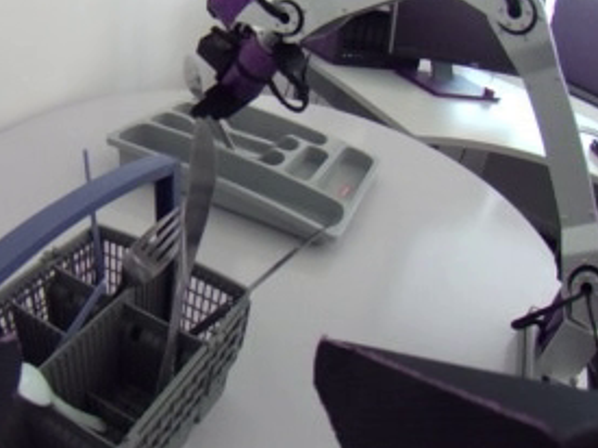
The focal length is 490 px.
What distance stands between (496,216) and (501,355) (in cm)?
35.9

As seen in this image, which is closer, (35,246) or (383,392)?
(383,392)

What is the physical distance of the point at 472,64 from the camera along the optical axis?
1456mm

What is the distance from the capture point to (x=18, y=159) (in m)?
0.678

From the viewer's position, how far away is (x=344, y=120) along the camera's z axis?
106.8 centimetres

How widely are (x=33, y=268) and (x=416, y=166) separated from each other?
0.754 metres

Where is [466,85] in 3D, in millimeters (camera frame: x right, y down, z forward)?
(598, -465, 1598)

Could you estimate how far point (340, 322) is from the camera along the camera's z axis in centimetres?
53.1

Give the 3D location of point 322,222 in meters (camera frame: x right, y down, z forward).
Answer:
(0.033, -0.002, 0.679)

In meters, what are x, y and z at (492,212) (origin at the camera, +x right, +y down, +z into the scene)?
(0.354, -0.023, 0.846)

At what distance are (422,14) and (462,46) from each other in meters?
0.192

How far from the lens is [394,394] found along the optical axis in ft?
0.262

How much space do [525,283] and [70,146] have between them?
74.7 cm

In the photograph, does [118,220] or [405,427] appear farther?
[118,220]

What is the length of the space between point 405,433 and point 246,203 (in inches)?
22.74

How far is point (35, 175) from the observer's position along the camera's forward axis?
0.650m

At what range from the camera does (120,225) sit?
1.947 feet

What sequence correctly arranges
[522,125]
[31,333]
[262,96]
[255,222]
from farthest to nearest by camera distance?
1. [522,125]
2. [262,96]
3. [255,222]
4. [31,333]

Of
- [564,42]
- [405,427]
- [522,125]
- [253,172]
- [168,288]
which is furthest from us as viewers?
[564,42]

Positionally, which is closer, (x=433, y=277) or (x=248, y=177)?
(x=433, y=277)

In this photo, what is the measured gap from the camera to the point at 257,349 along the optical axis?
47.3 centimetres

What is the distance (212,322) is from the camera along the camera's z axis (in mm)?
370

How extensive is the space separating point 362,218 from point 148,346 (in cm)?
44.5
